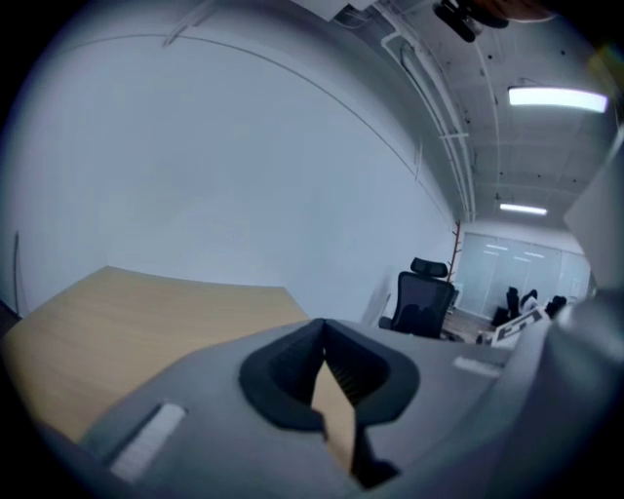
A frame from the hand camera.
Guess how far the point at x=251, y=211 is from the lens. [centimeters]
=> 80.4 centimeters
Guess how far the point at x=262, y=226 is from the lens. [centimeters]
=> 85.9 centimeters
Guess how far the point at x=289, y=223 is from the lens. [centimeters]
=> 94.7 centimeters
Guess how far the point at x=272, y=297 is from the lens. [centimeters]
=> 80.4 centimeters
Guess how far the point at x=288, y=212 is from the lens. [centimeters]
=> 93.0 centimeters
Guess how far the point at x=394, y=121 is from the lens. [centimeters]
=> 142.3 centimeters
